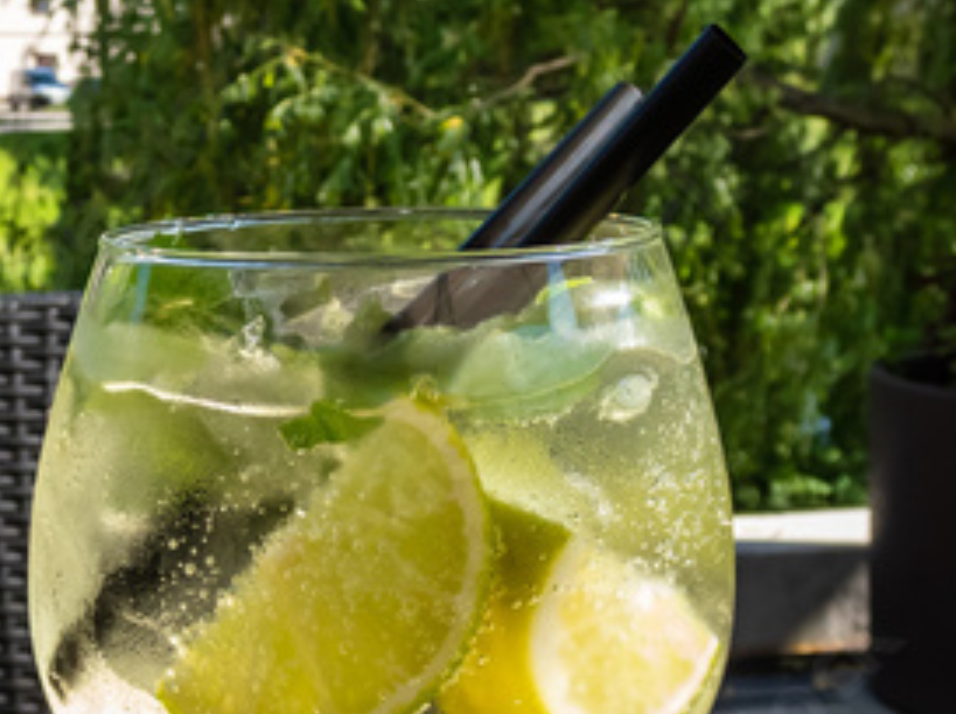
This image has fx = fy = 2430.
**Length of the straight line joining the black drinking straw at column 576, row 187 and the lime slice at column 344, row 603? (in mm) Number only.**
78

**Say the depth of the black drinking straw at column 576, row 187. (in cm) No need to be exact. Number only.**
37

